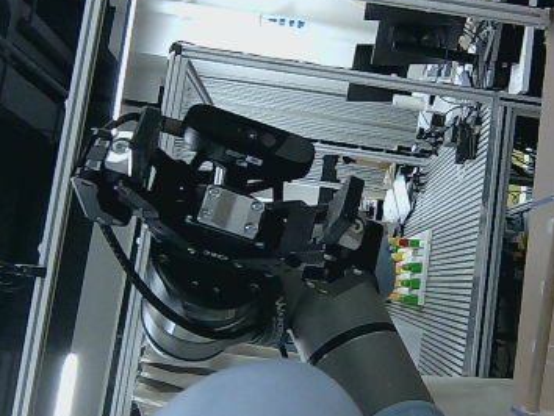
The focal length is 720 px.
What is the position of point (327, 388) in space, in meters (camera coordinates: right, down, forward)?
(0.014, 0.051, 0.203)

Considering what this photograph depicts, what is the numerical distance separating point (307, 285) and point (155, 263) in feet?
0.461

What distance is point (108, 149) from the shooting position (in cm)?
38.9

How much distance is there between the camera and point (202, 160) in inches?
18.74

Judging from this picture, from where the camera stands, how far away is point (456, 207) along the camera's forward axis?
2254mm

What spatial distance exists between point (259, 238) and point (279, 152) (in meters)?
0.072

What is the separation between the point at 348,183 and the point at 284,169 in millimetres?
97

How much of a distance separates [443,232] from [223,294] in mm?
2035

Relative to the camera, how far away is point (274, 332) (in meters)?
0.546

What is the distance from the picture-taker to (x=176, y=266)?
0.468 m

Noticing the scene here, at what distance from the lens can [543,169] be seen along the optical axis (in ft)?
4.454

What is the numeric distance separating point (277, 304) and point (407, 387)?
0.371 ft

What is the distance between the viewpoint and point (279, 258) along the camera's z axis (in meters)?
0.423

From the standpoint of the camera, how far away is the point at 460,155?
2.208m

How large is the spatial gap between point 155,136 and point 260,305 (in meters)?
0.155

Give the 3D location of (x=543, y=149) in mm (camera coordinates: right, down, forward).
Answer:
(519, -114, 1369)

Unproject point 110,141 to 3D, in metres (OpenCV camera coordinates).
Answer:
(-0.088, -0.035, 0.391)

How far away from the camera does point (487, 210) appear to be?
188.9cm
